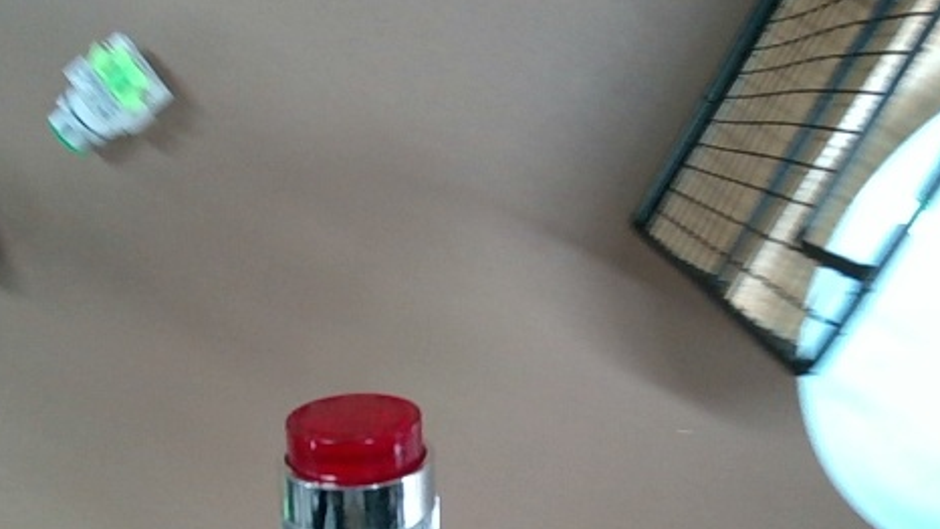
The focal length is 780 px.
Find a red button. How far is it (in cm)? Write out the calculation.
Pixel: (347, 441)
Endpoints: (287, 440), (422, 440)
Size in pixels = 422 − 287 = 135 px
Physical size ≈ 2.2 cm
Depth = focal length × physical size ÷ size in pixels = 780 × 2.2 ÷ 135 = 12.7 cm
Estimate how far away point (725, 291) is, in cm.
28.8
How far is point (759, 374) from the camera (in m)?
0.453
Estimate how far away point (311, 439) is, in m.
0.126
